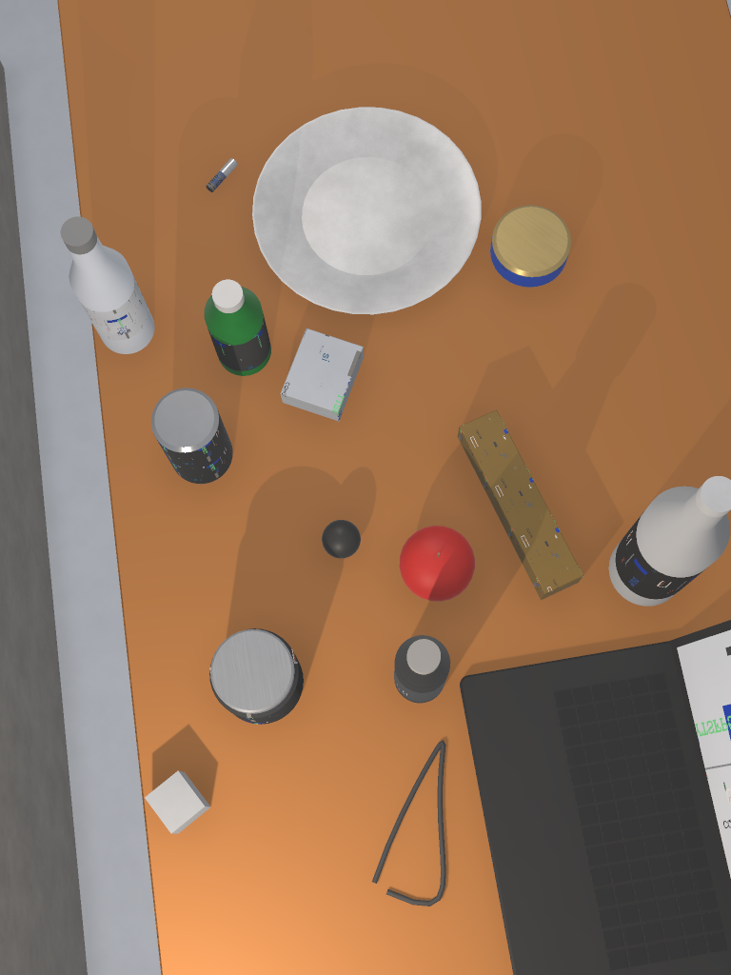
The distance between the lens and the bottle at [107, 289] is 123 centimetres.
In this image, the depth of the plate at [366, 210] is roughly 141 centimetres.
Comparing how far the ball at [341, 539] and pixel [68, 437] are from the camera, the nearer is the ball at [341, 539].
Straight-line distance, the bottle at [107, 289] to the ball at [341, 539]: 34 centimetres.
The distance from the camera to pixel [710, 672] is 121 centimetres.
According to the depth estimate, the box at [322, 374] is 133 centimetres from the camera.
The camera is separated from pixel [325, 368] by 133 centimetres.
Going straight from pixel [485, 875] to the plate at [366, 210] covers 72 centimetres.
